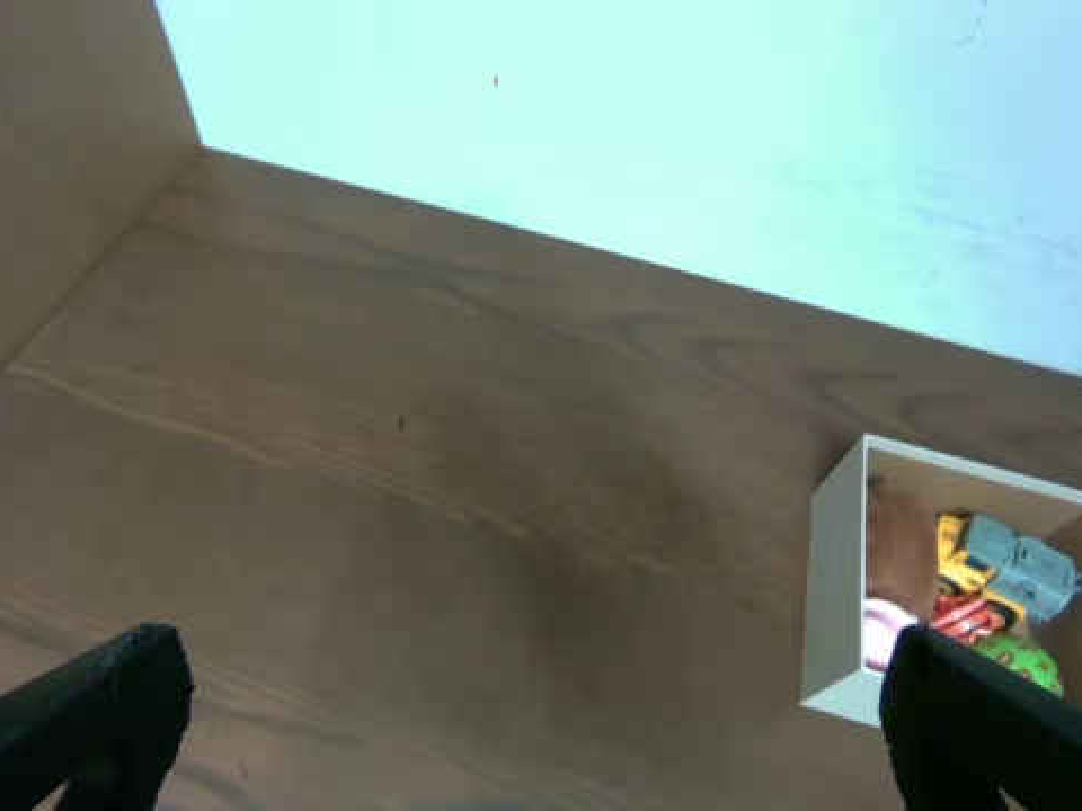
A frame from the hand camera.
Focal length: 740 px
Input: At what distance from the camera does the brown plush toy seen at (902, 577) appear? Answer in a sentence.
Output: From the viewpoint of this photo, the brown plush toy seen at (902, 577) is 53.2cm away.
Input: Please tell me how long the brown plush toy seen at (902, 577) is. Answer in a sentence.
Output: The maximum extent of the brown plush toy seen at (902, 577) is roughly 8.8cm.
